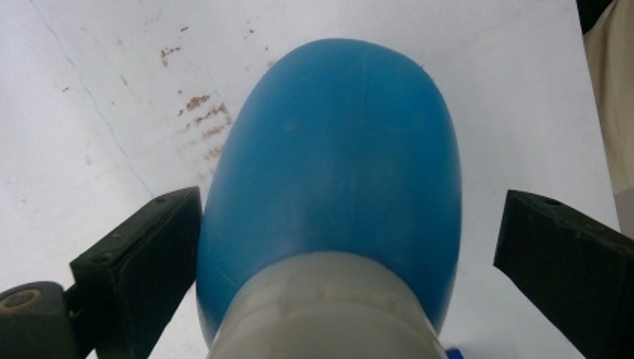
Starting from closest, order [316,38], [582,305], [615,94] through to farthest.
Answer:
[582,305] → [316,38] → [615,94]

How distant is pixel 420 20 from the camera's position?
20.1 cm

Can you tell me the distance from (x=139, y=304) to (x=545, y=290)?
0.307ft

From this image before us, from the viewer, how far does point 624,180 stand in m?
0.360

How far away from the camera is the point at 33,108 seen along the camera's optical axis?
8.11 inches

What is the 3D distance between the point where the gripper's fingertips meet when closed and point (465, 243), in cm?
16.4

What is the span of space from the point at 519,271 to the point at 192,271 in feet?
0.295

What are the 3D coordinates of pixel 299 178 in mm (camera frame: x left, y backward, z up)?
(3, -69, 0)

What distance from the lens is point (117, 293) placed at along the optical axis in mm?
60

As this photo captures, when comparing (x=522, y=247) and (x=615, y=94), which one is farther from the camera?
(x=615, y=94)

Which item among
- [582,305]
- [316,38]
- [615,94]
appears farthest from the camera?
[615,94]

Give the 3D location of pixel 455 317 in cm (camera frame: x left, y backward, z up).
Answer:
(-10.8, -24.9, -10.7)

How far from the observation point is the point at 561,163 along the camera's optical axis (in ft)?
0.742

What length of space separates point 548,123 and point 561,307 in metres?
0.190

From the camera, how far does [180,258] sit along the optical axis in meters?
0.084

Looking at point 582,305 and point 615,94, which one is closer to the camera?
point 582,305

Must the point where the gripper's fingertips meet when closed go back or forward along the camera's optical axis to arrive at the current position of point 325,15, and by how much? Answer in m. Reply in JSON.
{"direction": "forward", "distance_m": 0.086}

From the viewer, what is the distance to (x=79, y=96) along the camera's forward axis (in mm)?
205

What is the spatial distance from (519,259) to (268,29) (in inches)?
7.13

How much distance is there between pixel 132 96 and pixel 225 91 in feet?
0.195

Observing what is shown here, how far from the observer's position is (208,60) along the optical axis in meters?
0.202

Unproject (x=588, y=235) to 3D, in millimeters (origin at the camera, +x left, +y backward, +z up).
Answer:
(-57, -67, -12)

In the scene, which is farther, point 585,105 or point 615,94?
point 615,94

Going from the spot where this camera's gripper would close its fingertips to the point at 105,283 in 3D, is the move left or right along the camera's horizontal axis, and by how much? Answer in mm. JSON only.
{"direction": "left", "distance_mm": 50}

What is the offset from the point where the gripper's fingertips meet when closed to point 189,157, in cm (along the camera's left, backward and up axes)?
(9.5, -10.4, 2.1)

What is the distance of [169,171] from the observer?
218mm

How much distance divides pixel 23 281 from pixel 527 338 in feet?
1.261
